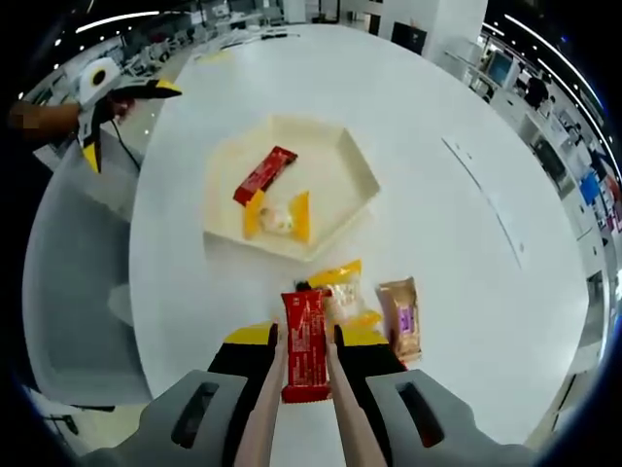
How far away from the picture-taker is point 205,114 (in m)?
0.342

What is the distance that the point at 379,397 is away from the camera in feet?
0.155

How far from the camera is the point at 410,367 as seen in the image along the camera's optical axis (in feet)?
0.543

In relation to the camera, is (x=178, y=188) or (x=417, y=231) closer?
(x=417, y=231)

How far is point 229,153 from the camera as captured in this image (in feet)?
0.840

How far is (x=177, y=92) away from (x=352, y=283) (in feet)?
1.124

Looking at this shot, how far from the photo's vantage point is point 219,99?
368mm

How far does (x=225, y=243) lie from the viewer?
0.222m

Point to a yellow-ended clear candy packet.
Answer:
[277, 216]

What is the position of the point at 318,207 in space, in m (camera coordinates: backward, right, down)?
(-0.236, 0.011, -0.032)

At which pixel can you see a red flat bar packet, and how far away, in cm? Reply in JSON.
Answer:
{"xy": [265, 174], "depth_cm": 24.0}

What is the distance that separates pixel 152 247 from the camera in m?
0.219

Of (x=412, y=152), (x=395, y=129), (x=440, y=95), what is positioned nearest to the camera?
(x=412, y=152)

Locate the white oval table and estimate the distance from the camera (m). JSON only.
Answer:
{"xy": [438, 126], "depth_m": 0.336}

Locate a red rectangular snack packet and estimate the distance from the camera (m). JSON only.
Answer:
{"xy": [305, 345], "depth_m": 0.117}

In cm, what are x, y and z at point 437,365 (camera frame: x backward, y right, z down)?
(-16.2, 14.4, 14.5)

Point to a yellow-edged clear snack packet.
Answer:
(342, 292)

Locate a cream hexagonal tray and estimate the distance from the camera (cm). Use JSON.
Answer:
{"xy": [364, 175], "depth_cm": 23.4}

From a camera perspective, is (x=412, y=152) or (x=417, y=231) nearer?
(x=417, y=231)

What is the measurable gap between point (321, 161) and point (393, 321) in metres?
0.214

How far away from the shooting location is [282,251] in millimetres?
199

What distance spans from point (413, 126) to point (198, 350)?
488 millimetres

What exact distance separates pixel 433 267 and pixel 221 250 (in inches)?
9.82
